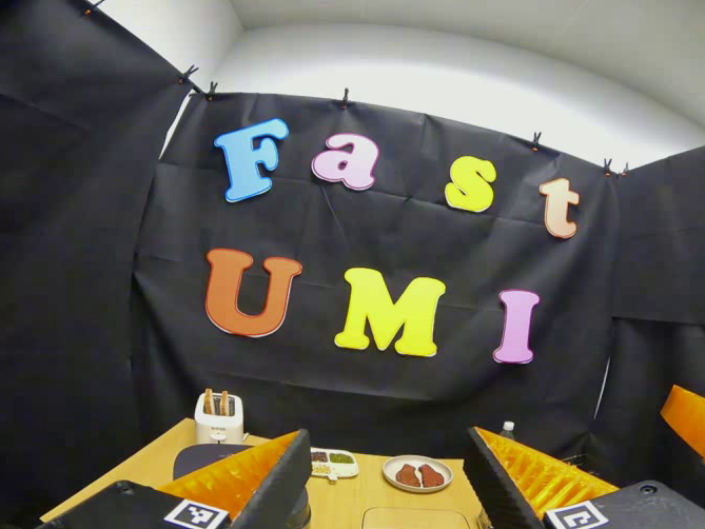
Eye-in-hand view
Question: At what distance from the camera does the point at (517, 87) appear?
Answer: Roughly 129.2 cm.

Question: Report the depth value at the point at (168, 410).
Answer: 93.1 cm or so.

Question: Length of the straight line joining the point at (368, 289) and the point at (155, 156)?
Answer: The distance is about 91.3 cm.

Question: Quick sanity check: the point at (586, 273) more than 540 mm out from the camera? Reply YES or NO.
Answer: YES

